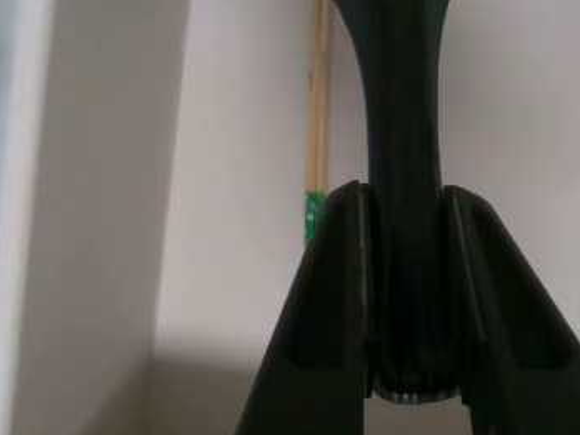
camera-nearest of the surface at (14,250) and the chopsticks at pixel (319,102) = surface at (14,250)
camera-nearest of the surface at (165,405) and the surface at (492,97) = surface at (492,97)
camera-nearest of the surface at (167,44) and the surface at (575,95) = surface at (575,95)
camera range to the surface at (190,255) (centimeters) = 39
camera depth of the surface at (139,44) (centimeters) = 34
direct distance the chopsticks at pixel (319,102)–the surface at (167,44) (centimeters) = 11
